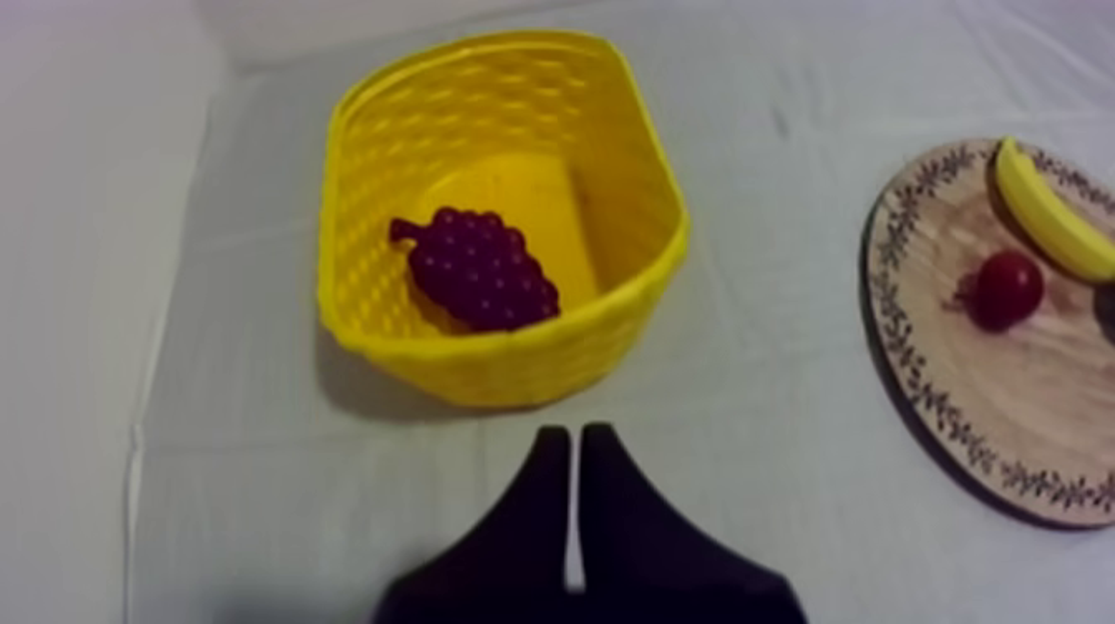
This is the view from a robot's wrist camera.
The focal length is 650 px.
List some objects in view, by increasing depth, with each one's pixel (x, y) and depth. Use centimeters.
- round patterned plate: [1027, 412], 33.8 cm
- red radish: [1009, 284], 34.4 cm
- yellow banana: [1061, 233], 36.5 cm
- purple grape bunch: [472, 264], 39.2 cm
- yellow plastic basket: [551, 131], 46.7 cm

